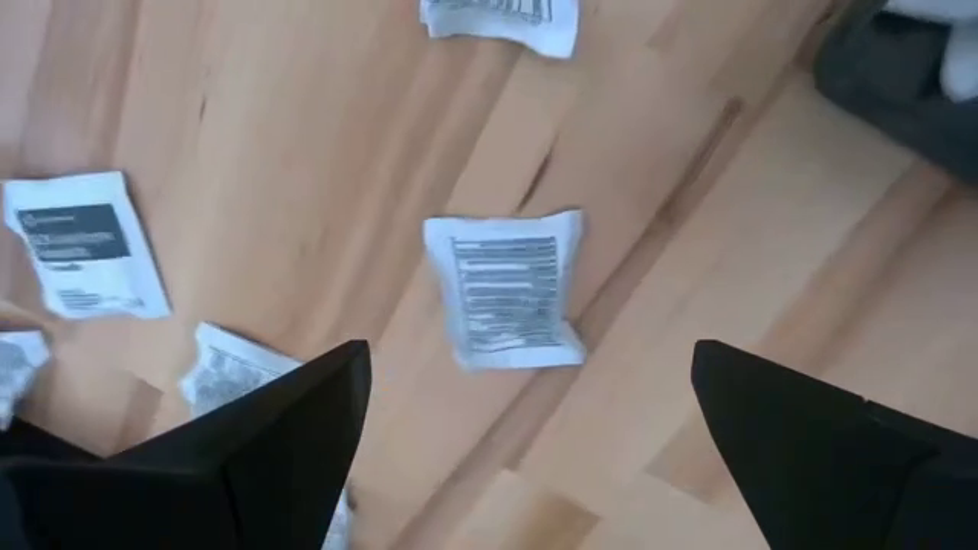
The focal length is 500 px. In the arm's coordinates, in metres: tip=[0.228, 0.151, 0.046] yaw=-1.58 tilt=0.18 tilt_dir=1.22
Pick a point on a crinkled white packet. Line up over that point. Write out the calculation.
Crinkled white packet: at (500, 258)
Where the gripper would land: (553, 289)
Offset right in the image ≈ -0.017 m
Offset up in the image ≈ 0.010 m
Image right, in the arm's axes = (cos(yaw), sin(yaw)) = (cos(-1.58), sin(-1.58)) = (-0.009, -1.000)
Image up, in the arm's axes = (-sin(yaw), cos(yaw)) = (1.000, -0.009)
Move = offset right * image right + offset up * image up = -0.017 * (-0.009, -1.000) + 0.010 * (1.000, -0.009) = (0.010, 0.017) m
Target = tip + move = (0.228, 0.151) + (0.010, 0.017) = (0.238, 0.168) m
Length of the move = sqrt(0.010^2 + 0.017^2) = 0.01972 m
Already lined up (within 0.02 m)? 0.01972 < 0.02, so yes
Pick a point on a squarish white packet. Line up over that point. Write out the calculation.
Squarish white packet: at (535, 23)
Where the gripper would land: (553, 289)
Offset right in the image ≈ -0.007 m
Offset up in the image ≈ 0.079 m
Image right, in the arm's axes = (cos(yaw), sin(yaw)) = (cos(-1.58), sin(-1.58)) = (-0.009, -1.000)
Image up, in the arm's axes = (-sin(yaw), cos(yaw)) = (1.000, -0.009)
Move = offset right * image right + offset up * image up = -0.007 * (-0.009, -1.000) + 0.079 * (1.000, -0.009) = (0.079, 0.006) m
Target = tip + move = (0.228, 0.151) + (0.079, 0.006) = (0.307, 0.157) m
Length of the move = sqrt(0.079^2 + 0.006^2) = 0.079 m
Already lined up (within 0.02 m)? 0.079 >= 0.02, so no
